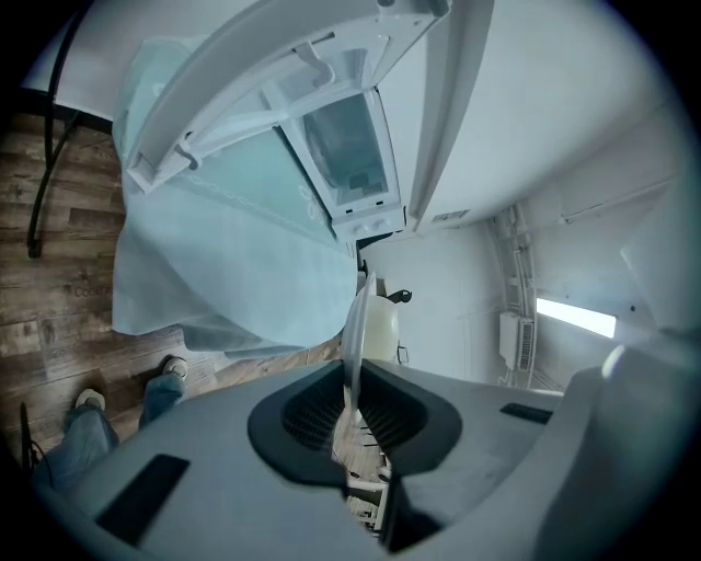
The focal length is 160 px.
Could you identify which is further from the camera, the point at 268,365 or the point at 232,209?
the point at 268,365

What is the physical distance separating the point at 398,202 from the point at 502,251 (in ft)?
10.618

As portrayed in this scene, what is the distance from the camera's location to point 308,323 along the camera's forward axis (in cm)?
35.0

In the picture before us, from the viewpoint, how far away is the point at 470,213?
2.015 metres

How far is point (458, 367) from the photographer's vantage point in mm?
2596

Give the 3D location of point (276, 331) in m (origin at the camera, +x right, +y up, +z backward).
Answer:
(-0.120, -0.086, -0.255)

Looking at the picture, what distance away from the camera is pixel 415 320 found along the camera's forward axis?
2.841 meters

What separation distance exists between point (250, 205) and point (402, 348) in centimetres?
309.3

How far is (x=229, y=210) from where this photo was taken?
0.196 metres

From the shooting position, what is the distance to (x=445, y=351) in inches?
105.46

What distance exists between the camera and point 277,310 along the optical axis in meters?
0.268

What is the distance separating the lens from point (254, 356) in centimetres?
39.8

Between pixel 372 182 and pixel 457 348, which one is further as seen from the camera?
pixel 457 348

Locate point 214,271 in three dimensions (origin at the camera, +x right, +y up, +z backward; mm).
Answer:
(-164, 11, -169)

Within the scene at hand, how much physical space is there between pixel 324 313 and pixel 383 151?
0.456 m

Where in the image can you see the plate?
(357, 324)

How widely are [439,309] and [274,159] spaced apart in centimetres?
312.5

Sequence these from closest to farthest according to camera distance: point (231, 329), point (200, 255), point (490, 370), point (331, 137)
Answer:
point (200, 255)
point (231, 329)
point (331, 137)
point (490, 370)
